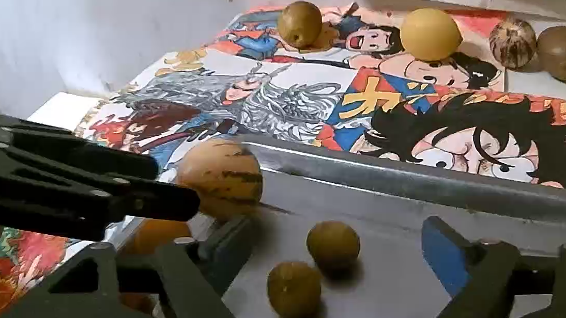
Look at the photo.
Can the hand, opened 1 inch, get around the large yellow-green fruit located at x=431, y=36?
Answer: Nope
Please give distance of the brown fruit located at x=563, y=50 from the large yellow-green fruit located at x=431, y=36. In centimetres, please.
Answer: 13 centimetres
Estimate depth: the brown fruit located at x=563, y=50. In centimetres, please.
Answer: 32 centimetres
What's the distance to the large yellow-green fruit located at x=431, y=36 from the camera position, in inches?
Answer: 14 inches
